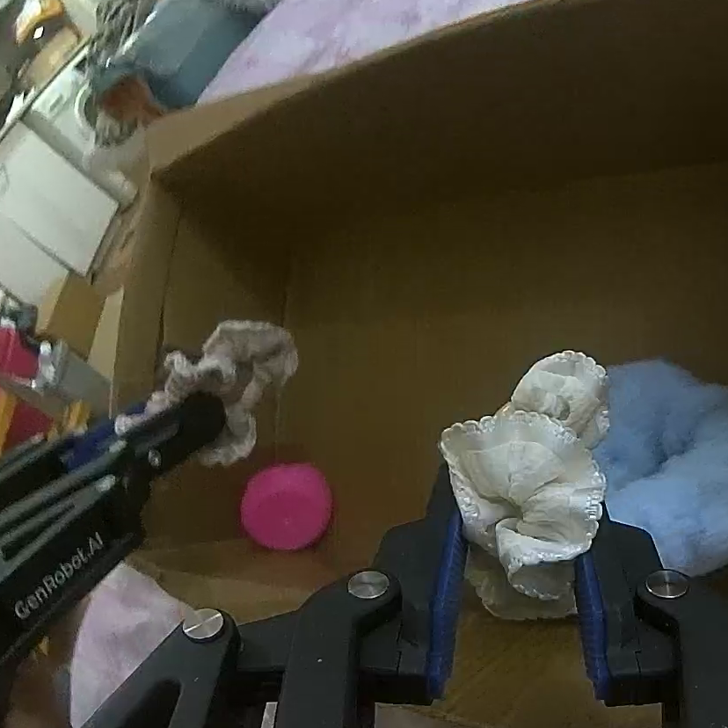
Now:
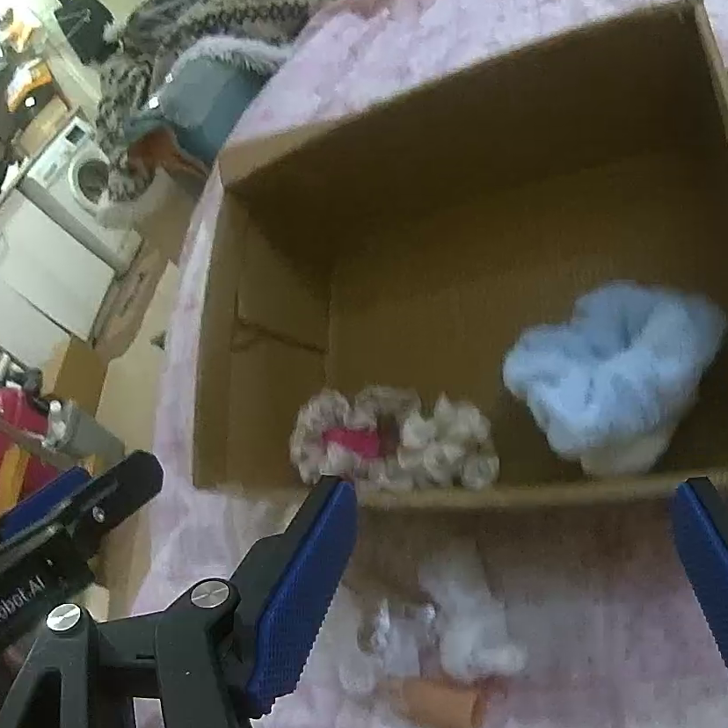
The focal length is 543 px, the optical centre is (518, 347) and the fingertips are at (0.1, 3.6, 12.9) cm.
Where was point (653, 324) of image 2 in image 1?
[704, 446]
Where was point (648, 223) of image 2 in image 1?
[702, 263]
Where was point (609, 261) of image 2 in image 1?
[644, 310]
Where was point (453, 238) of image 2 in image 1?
[437, 248]
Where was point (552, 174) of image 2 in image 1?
[574, 175]
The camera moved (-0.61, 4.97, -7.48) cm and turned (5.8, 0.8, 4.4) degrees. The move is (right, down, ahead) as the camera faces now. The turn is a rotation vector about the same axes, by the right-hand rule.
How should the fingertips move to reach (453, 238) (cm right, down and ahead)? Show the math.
Same point in image 1: (437, 248)
Lens distortion: small
Without the rotation = (437, 248) rotated by (-5.8, -0.8, -4.4) degrees = (425, 310)
Parallax in y = 310 - 238 = 72 px
Pixels from centre = 310 - 347 = -37 px
Depth = (focal length * move down - pixels from centre * move ahead) / parallax = (543 * 4.97 - (-37) * (-7.48)) / 72 = (2698.71 - 276.76) / 72 = 2421.95 / 72 = 33.6 cm
Right of the camera ≈ -4.1 cm
Down from the camera ≈ -6.9 cm
Offset = (right, down, depth) - fingertips = (-4.1, -6.9, 33.6) - (0.1, 3.6, 12.9) = (-4.2, -10.5, 20.7) cm
Would closing now pinch that exact spot? no
